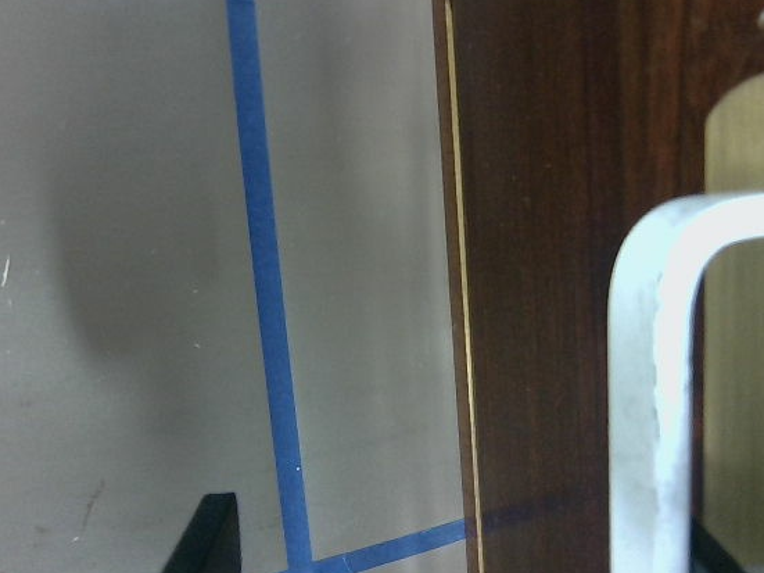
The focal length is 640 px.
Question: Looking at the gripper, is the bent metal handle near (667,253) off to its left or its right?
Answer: right

